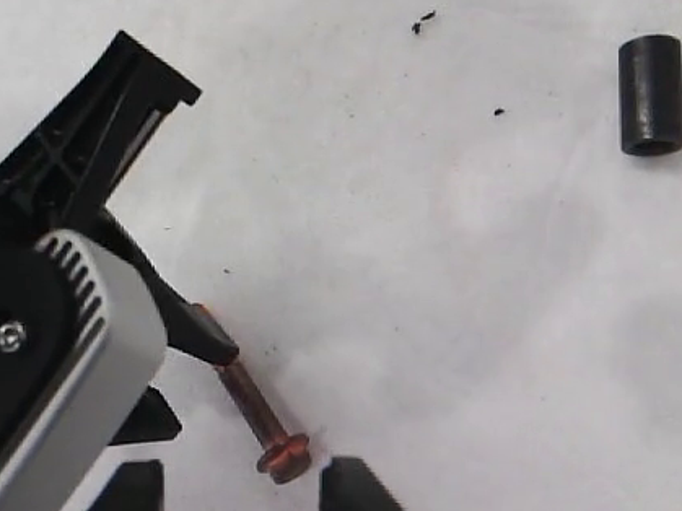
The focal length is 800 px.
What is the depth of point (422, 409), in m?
0.26
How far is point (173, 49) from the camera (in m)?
0.32
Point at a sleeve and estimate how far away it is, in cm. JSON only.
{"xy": [650, 95], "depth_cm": 23.3}
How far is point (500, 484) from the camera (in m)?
0.25
